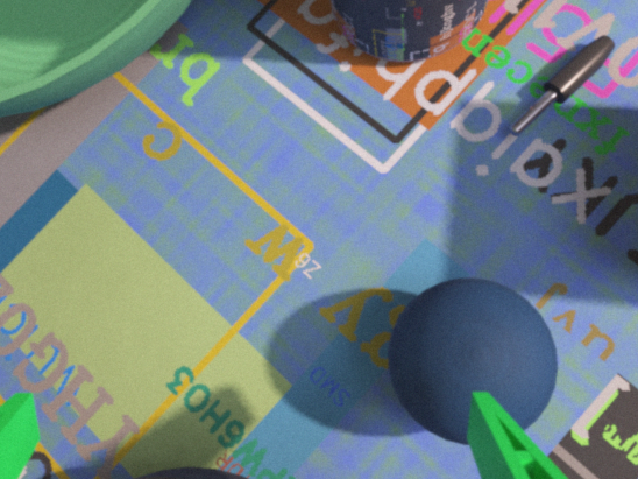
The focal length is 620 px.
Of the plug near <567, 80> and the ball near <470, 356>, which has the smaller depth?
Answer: The ball is the nearer one.
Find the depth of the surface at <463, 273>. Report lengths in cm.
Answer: Roughly 19.0 cm.
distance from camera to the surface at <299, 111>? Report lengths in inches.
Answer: 8.3 in.
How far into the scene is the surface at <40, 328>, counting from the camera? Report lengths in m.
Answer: About 0.207 m from the camera.
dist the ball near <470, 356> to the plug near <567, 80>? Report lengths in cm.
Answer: It comes to 9.8 cm.
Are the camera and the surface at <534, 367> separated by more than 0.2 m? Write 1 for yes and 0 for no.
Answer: 0
